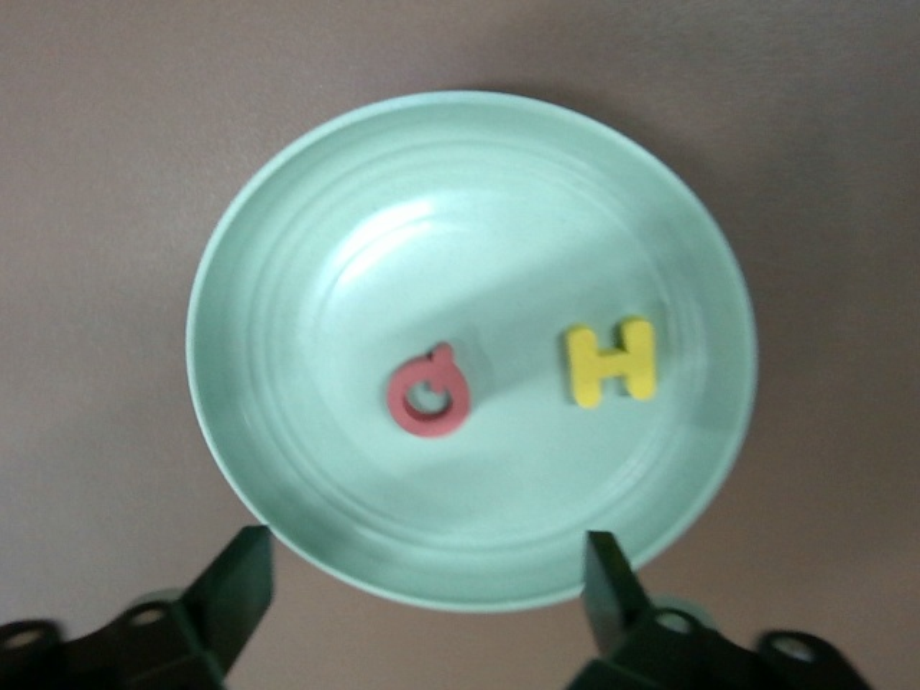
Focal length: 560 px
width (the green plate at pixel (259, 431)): 19.5 cm.
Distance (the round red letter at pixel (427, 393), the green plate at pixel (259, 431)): 7.1 cm.
